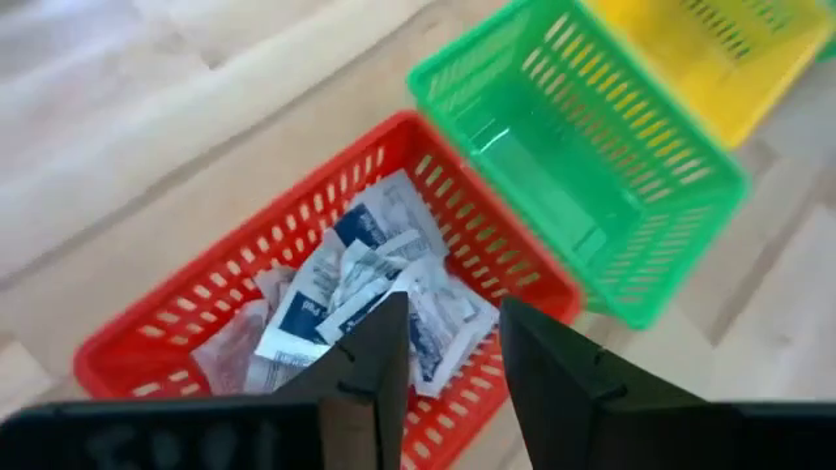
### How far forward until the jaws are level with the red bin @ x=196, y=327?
0.057 m.

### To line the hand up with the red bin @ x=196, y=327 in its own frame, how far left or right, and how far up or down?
Left: 0.105 m; down: 0.040 m.

